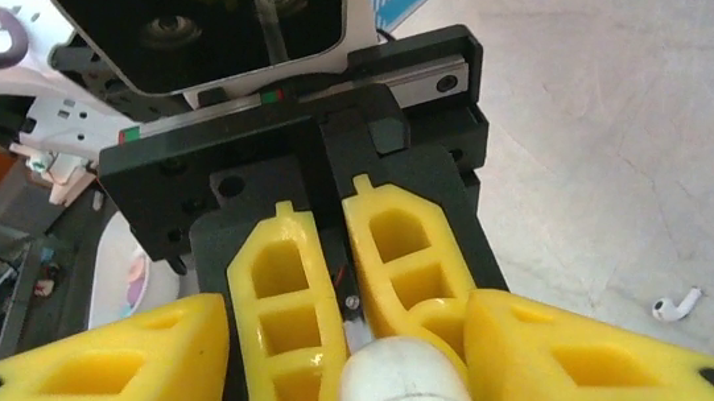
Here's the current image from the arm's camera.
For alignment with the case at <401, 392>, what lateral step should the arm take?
Right by 0.3 inches.
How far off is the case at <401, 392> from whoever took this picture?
About 2.8 inches.
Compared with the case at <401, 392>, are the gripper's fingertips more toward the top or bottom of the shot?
Top.
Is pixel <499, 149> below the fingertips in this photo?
No.
